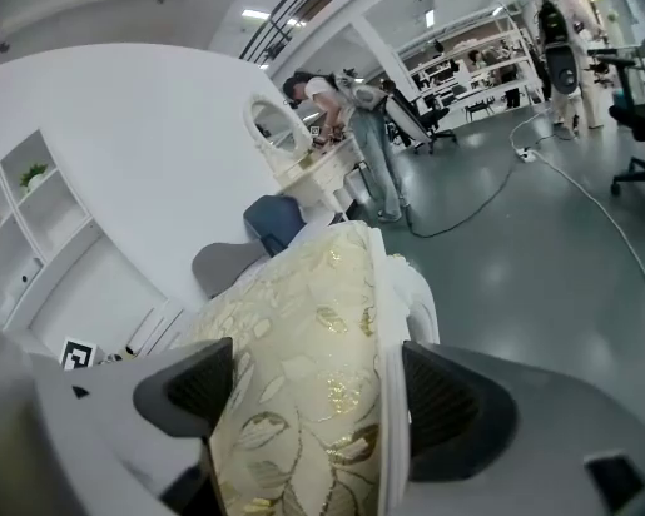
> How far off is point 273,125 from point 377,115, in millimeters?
991
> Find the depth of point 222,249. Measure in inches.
43.8
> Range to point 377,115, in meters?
1.159
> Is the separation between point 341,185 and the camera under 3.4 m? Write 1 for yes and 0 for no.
1
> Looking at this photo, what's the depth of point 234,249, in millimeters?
1164
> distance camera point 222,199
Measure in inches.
46.8
